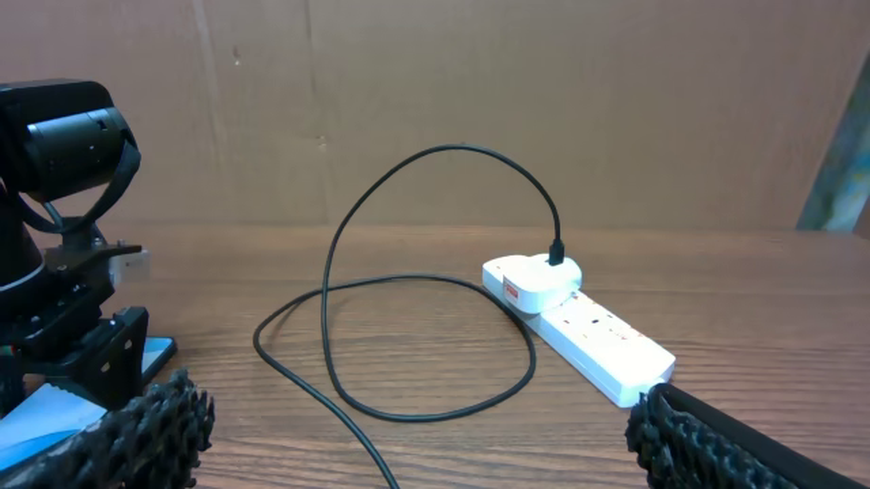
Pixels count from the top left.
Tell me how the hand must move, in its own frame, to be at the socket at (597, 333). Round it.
Go 0.14 metres to the right, 0.15 metres down and 0.23 metres forward.

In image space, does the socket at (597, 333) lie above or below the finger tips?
In the picture, the socket at (597, 333) is above the finger tips.

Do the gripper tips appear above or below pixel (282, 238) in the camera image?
The gripper tips appear below pixel (282, 238) in the camera image.

